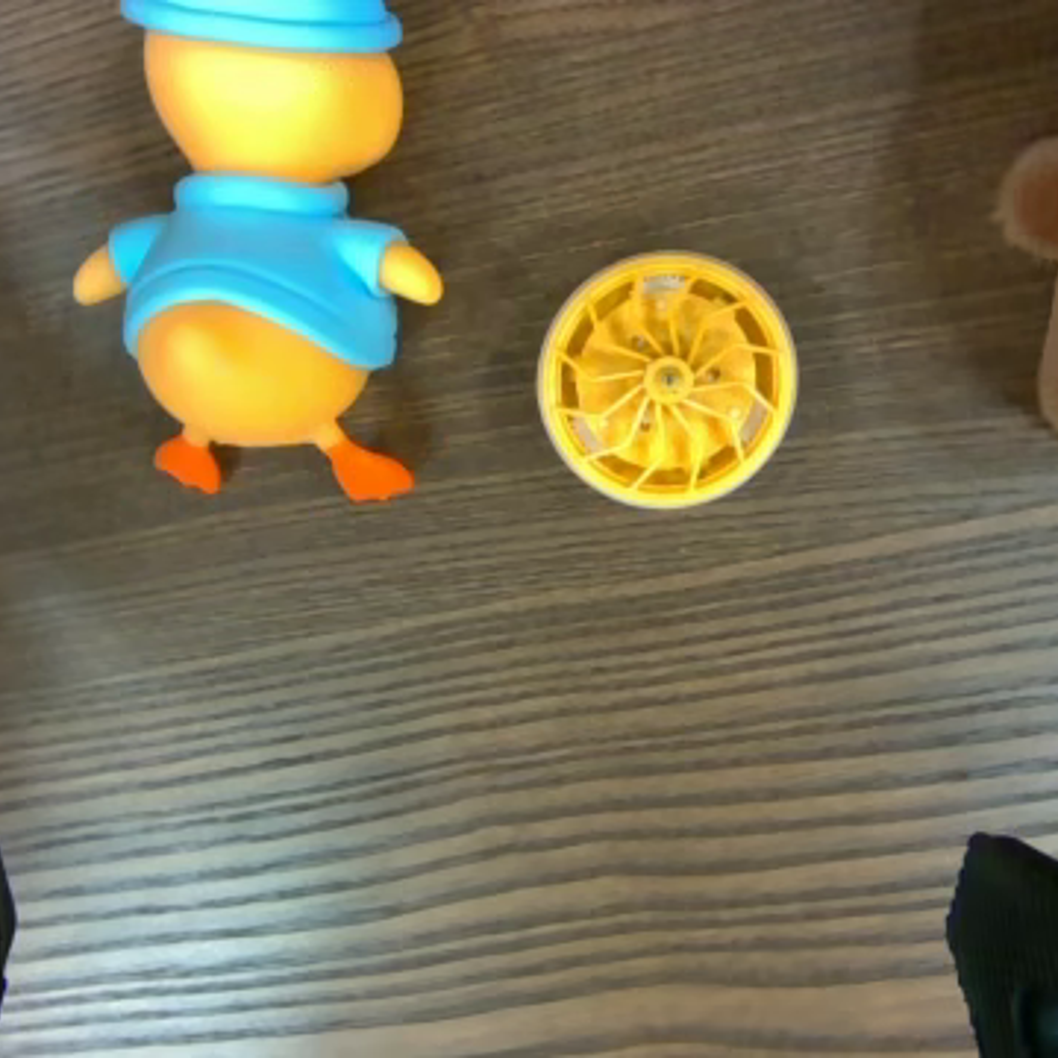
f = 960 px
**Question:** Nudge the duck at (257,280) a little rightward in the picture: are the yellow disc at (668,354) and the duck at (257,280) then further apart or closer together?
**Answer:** closer together

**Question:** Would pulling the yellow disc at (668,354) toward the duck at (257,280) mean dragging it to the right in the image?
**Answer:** no

